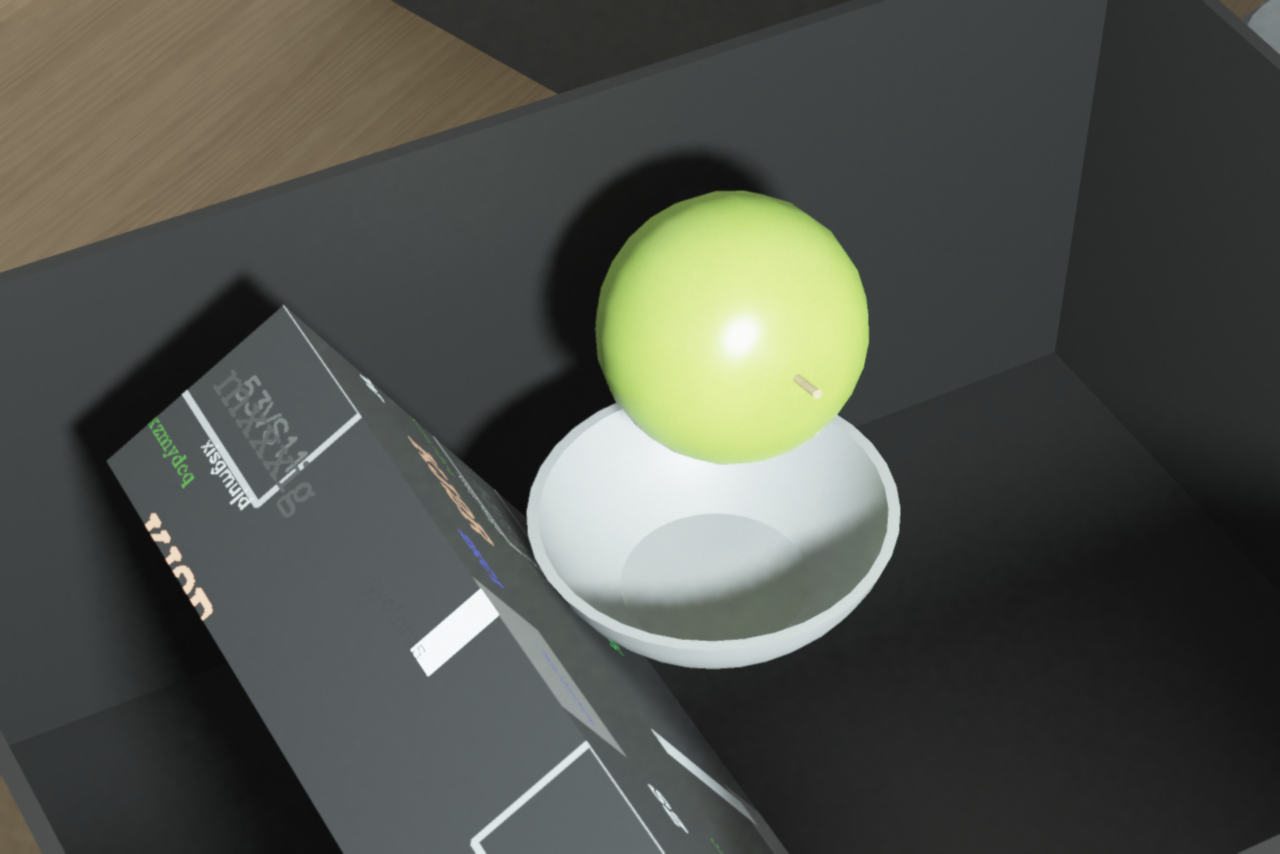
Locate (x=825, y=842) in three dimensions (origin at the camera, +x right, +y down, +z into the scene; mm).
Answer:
(52, 116, 882)

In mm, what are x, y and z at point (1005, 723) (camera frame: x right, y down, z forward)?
(105, 86, 915)

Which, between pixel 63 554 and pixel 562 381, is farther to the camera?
pixel 562 381

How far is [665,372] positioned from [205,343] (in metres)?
0.12

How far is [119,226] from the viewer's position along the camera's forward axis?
1.07 metres

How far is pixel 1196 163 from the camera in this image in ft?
3.01

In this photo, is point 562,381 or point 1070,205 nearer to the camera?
point 562,381

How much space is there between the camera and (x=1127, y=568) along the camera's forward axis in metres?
0.96

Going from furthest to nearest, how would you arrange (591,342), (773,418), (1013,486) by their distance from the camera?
1. (1013,486)
2. (591,342)
3. (773,418)

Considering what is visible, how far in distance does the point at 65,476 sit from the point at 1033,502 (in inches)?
12.06

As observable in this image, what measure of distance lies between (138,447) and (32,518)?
70 mm

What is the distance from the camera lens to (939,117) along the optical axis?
36.54 inches

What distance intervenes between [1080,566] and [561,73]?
0.28m

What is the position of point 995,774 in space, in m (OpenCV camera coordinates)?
(0.101, 0.099, 0.901)

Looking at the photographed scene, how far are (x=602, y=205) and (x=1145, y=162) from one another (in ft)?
0.57

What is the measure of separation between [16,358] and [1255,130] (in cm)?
34.6

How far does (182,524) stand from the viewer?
775 mm

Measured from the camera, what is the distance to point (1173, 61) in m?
0.91

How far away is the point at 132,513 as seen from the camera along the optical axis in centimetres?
86.7

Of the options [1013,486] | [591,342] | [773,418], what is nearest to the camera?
[773,418]

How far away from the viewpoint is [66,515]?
0.85m

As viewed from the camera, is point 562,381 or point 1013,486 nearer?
point 562,381

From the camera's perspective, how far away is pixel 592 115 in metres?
0.86
